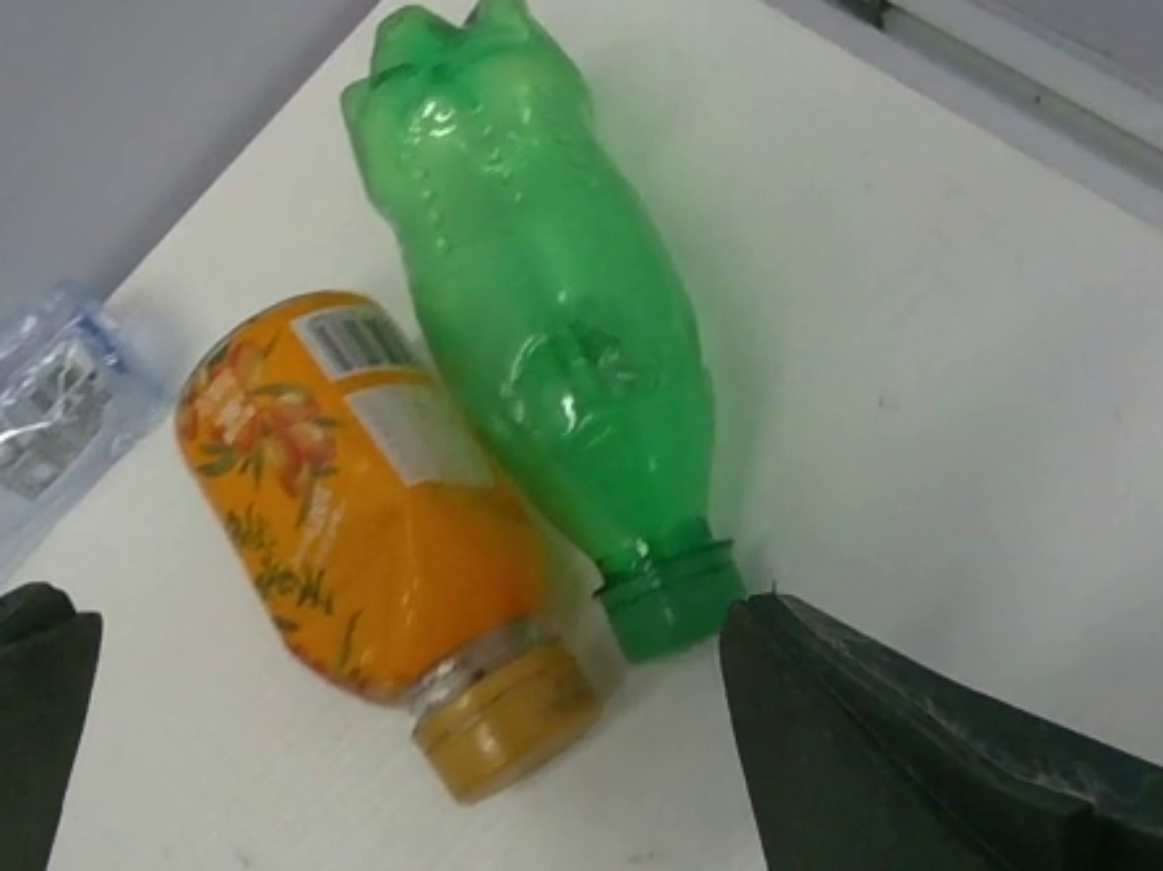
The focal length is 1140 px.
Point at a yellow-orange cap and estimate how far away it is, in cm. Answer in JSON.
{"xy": [515, 715], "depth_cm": 24.1}
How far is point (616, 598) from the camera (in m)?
0.244
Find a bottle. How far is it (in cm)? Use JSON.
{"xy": [554, 311], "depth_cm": 24.8}
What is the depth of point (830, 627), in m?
0.125
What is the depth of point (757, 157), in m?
0.294
